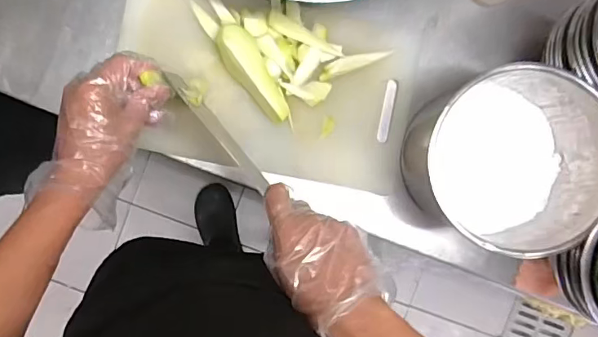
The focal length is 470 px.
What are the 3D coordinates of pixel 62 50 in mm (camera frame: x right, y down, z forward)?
(-302, -151, 563)

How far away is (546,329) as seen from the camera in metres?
1.720

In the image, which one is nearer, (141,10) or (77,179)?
(77,179)

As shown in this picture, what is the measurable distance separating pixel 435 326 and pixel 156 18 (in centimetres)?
149.3

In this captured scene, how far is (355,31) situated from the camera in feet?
2.007

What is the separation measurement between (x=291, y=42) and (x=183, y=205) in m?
0.962

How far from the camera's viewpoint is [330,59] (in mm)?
593

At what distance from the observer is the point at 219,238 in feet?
4.184

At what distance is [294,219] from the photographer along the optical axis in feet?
1.445

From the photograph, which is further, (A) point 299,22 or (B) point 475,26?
(B) point 475,26

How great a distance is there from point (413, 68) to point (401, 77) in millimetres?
18

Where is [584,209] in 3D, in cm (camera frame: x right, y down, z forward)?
(30.0, 4.3, 55.6)

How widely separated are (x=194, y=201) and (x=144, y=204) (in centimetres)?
15.4

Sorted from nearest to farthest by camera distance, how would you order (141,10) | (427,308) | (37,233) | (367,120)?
1. (37,233)
2. (141,10)
3. (367,120)
4. (427,308)

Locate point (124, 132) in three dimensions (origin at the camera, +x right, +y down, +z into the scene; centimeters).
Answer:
(-16.0, -3.3, 41.3)

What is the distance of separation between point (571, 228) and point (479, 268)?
0.140 meters

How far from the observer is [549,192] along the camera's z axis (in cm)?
61.9

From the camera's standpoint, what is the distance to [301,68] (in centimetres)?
58.2

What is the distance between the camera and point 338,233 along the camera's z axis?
0.442 meters

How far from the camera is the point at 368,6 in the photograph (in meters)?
0.610

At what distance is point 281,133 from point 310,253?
0.675ft

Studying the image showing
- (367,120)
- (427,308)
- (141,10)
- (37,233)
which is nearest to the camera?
(37,233)

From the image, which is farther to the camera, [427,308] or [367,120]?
[427,308]
